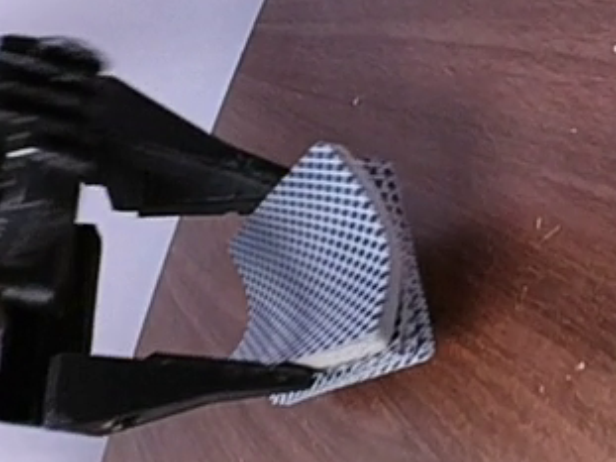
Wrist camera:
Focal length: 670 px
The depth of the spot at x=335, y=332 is 19 cm.
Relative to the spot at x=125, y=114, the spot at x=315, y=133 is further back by 12 cm.
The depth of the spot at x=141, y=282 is 45 cm.
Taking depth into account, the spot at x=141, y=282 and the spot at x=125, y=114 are 27 cm apart.
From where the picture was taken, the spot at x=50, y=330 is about 18 cm away.
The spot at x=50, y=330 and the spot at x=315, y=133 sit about 16 cm from each other.
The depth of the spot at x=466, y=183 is 22 cm.
